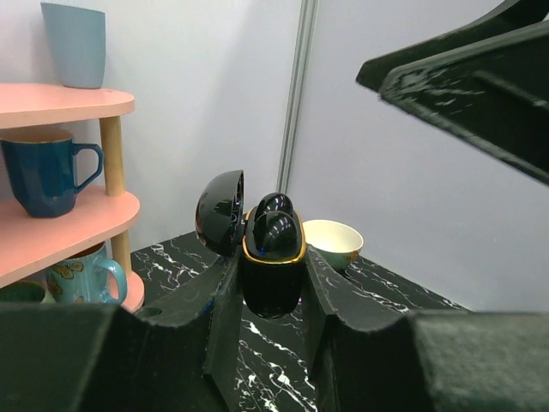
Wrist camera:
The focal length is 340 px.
The charging case at x=272, y=279 is at a depth of 11.4cm.
Along the camera's viewing axis, the point at x=142, y=186 is 70.8cm out.
Measured from the camera, the farther of the point at x=249, y=204 and the point at x=481, y=129 is the point at x=249, y=204.
The scene depth at the point at x=105, y=38 is 49.4cm.
